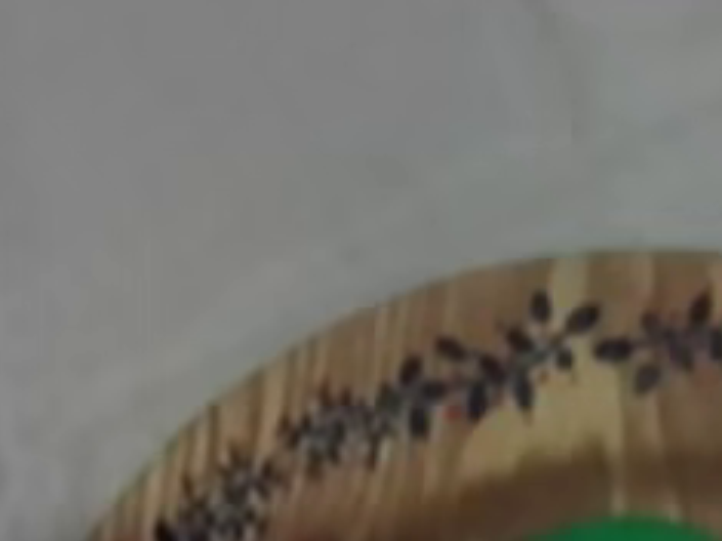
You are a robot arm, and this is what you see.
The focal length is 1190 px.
i need the depth for the spot at pixel (609, 185)
=> approx. 32.0 cm
How far off is the spot at pixel (477, 66) from whoever took this picture?
=> approx. 34.4 cm
What is the distance between the camera and the spot at pixel (686, 164)?
=> approx. 31.7 cm
Kindly provide the distance between the spot at pixel (631, 146) and the spot at pixel (609, 185).
=> approx. 1.4 cm
Along the viewing direction, how far away is the spot at pixel (410, 99)?
=> approx. 34.5 cm
From the camera, how far is the spot at pixel (78, 404)?
=> approx. 33.5 cm
What's the z-distance of the spot at pixel (631, 146) from the camera?
=> approx. 32.3 cm
